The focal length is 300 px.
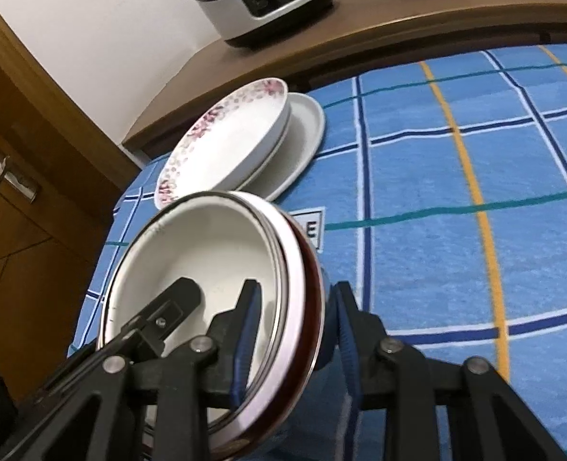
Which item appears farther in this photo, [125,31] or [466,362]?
[125,31]

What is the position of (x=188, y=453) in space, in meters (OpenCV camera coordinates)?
(-0.019, 0.043, 0.042)

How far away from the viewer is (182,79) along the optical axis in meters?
0.542

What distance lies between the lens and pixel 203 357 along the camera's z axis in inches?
2.80

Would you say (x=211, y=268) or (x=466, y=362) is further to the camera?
(x=211, y=268)

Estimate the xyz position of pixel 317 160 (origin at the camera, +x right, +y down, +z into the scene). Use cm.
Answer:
(3.0, -6.1, 25.2)

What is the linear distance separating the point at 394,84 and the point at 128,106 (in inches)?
20.54

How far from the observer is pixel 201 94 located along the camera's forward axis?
0.392m

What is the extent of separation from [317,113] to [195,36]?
0.627 metres

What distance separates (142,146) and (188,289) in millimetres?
473

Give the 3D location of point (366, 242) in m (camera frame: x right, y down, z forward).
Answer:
(0.054, 0.008, 0.186)

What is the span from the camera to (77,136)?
40.6 centimetres

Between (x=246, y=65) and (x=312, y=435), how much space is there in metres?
0.431

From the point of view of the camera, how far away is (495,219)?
14.6 centimetres

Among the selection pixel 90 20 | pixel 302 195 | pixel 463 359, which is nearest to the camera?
pixel 463 359

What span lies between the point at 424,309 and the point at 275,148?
0.166 m

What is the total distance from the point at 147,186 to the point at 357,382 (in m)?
0.410

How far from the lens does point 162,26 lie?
1.912 feet

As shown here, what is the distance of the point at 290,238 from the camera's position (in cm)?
10.2

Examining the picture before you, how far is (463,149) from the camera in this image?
0.182m

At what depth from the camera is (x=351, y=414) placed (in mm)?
129

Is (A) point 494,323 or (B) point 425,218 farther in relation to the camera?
(B) point 425,218

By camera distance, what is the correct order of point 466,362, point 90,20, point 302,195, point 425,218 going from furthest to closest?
point 90,20 → point 302,195 → point 425,218 → point 466,362
